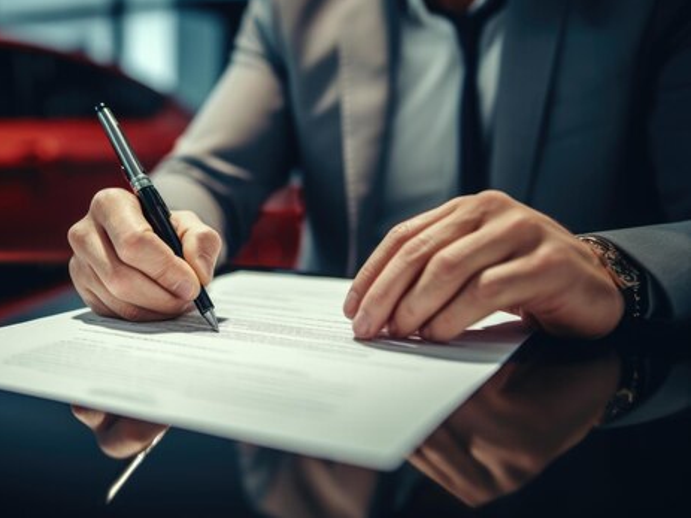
camera to the wristwatch distance pls
I need it in centimetres.
Answer:
63.7 cm.
So how far is the black pen at <148, 199> from the wristwatch at <620, 273> in centimetres?
Answer:
25.4 cm.
Tell me the distance from the viewpoint to the black pen. I need it in centimetres.
Answer:
66.2 cm.
Could you estimate how far the contract page is from the camera in centimetres?
Answer:
53.7 cm.
